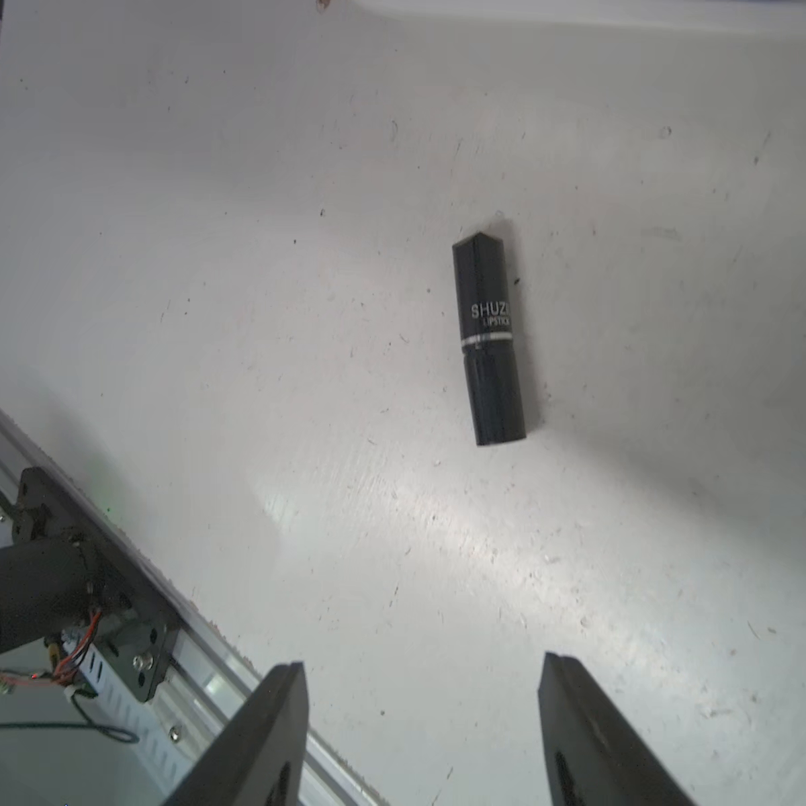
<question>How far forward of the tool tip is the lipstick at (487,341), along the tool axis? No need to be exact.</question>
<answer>101 mm</answer>
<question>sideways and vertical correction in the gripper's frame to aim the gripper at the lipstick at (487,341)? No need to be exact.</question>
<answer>31 mm to the right and 37 mm up</answer>
